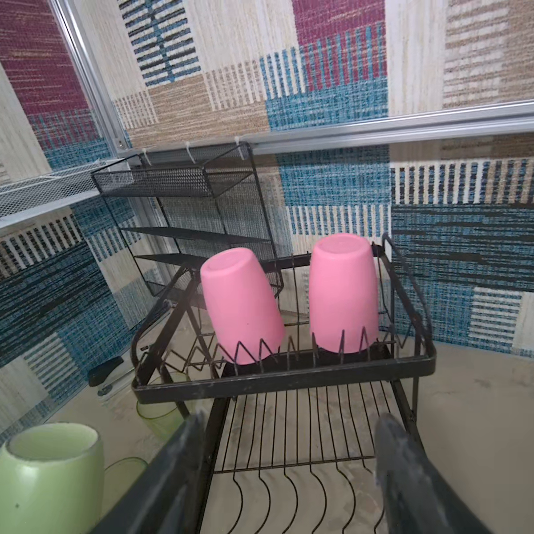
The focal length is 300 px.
If the pink cup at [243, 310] is tapped gently on its right side as the camera sees it, so it shifts a bit, are the pale-green mug and the pink cup closer together or further apart afterwards?
1. further apart 2. closer together
=> 2
To move the view from the pink cup over to the pale-green mug, should the camera pan left or right?
1. left 2. right
=> 1
Rejecting the object shown higher in the frame, which of the pink cup or the pale-green mug would be chosen?
1. the pink cup 2. the pale-green mug
=> 2
In a depth visualization where nearer surfaces are drawn brighter, which would appear darker, the pink cup or the pale-green mug?
1. the pale-green mug 2. the pink cup
=> 2
